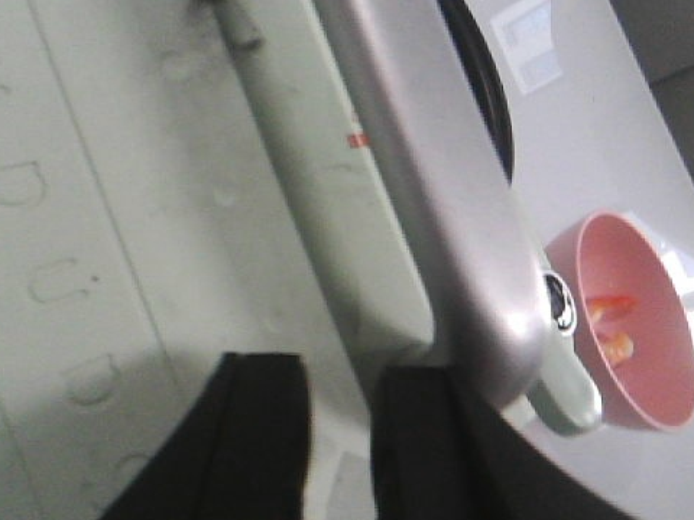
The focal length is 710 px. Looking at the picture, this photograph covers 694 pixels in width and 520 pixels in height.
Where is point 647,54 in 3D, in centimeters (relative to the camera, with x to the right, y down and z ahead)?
(36.3, -24.9, 85.5)

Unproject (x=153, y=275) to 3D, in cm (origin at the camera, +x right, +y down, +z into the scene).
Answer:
(-3.6, 0.3, 13.3)

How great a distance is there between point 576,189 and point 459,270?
18.73 inches

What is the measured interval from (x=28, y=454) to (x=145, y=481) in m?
0.043

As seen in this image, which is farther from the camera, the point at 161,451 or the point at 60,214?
the point at 60,214

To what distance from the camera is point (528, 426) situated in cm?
40.5

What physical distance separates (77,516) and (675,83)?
35.21 inches

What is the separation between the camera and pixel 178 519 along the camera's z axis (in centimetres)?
7.6

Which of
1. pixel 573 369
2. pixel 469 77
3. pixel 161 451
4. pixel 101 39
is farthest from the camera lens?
pixel 469 77

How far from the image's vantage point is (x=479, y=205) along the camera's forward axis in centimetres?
11.9

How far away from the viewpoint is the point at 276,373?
0.107 meters

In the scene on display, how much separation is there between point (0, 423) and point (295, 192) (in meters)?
0.071

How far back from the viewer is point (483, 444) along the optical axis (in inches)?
3.47

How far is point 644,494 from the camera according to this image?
46.8 cm

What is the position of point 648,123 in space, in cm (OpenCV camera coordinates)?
(31.4, -14.2, 73.7)

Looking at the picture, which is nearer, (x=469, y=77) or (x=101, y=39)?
(x=101, y=39)

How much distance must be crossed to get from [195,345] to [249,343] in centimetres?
1.2

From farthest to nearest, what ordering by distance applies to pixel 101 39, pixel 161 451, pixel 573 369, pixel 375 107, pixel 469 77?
pixel 469 77
pixel 573 369
pixel 101 39
pixel 375 107
pixel 161 451

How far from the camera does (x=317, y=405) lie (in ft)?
0.496

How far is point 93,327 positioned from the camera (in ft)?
0.407

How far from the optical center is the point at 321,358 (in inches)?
6.07

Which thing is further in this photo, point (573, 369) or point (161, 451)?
point (573, 369)
